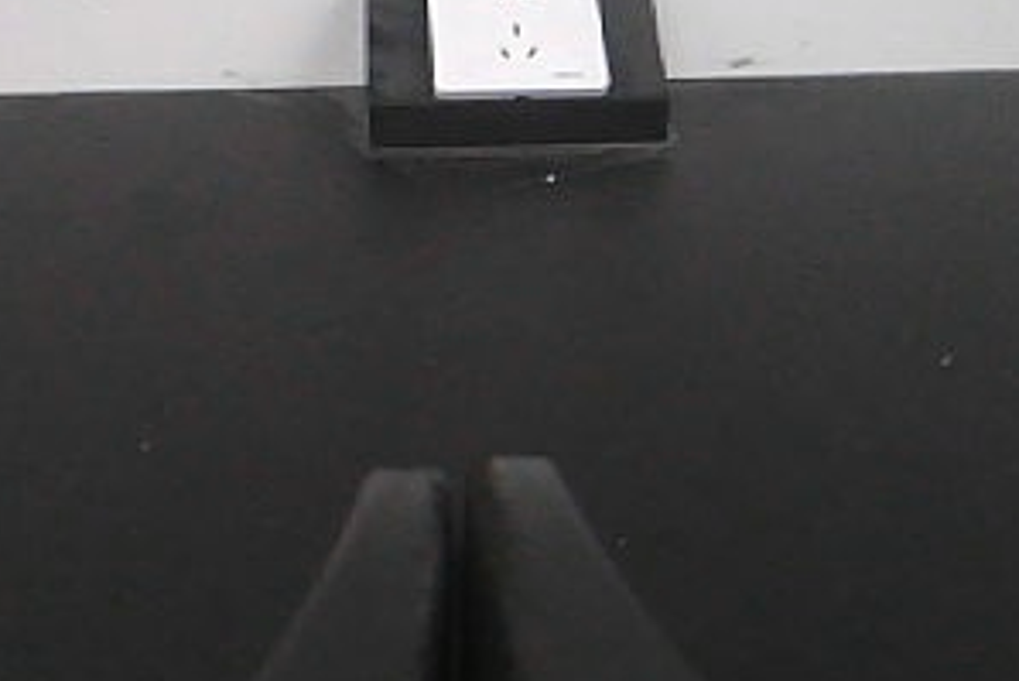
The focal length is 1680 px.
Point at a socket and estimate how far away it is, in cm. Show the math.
Position in the image: (518, 29)
Edges: (427, 30), (598, 24)
Size in the image = √((598 - 427)² + (30 - 24)²) = 171 px
Physical size ≈ 8.5 cm
Depth = focal length × physical size / size in the image = 1680 × 8.5 / 171 = 83.5 cm
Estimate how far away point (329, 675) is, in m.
0.087
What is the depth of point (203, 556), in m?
0.515
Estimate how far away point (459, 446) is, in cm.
57.2
